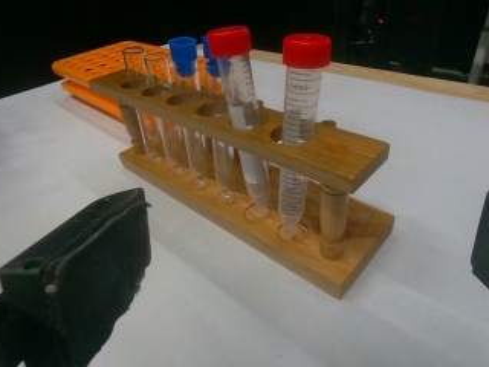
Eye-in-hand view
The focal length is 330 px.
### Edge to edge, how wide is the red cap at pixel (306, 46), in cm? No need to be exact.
2 cm.

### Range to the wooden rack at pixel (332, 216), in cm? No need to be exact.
17 cm.

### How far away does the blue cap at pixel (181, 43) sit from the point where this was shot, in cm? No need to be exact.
20 cm.

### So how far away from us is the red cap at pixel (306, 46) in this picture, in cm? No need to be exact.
14 cm.

